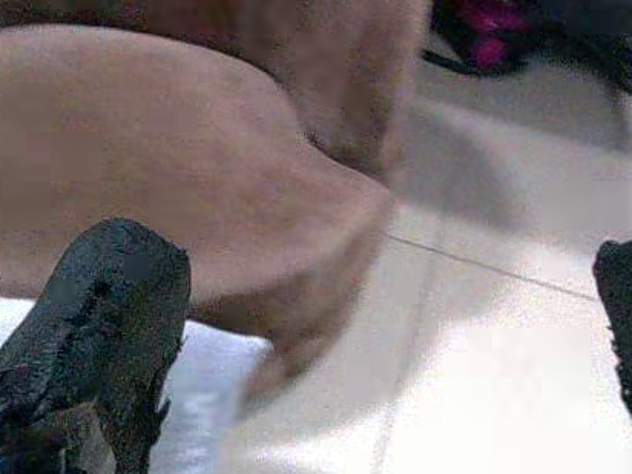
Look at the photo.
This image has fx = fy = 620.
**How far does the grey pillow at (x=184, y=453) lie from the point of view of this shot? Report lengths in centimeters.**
around 58.2 cm

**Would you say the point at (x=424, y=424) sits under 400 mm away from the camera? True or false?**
false

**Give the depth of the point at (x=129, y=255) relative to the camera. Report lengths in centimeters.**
around 8.5 cm

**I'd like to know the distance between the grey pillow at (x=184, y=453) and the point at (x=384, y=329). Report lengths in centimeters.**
around 52.1 cm

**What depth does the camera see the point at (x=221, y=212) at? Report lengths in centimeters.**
around 68.1 cm

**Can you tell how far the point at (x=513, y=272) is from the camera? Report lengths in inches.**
around 45.6 in

